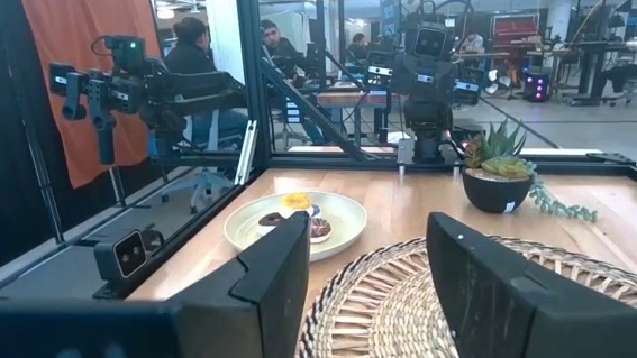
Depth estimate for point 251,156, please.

718 mm

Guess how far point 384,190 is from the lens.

661 mm

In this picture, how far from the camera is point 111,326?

36 mm

